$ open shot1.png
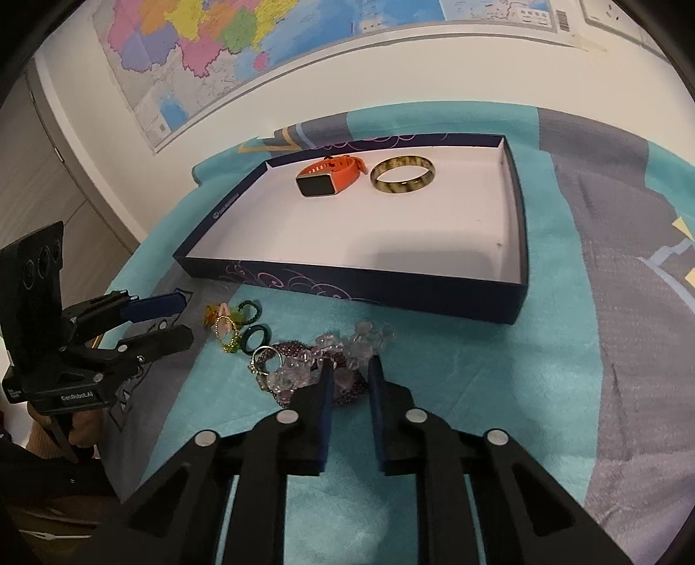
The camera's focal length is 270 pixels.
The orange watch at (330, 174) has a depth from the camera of 9 inches.
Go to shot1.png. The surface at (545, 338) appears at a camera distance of 4 inches.
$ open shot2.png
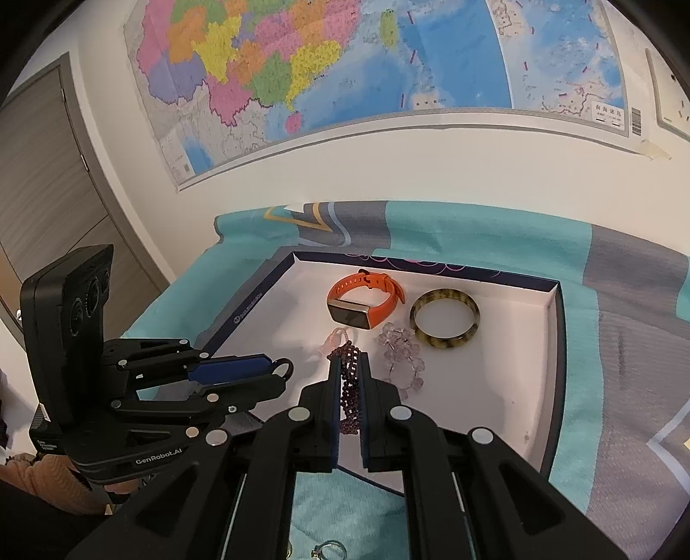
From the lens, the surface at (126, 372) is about 5 inches away.
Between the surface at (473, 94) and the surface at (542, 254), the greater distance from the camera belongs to the surface at (542, 254).
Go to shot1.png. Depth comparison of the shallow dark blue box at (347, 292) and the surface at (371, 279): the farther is the shallow dark blue box at (347, 292).
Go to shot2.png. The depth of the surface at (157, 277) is 46 inches.
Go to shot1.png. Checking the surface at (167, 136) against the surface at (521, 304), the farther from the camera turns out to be the surface at (167, 136).
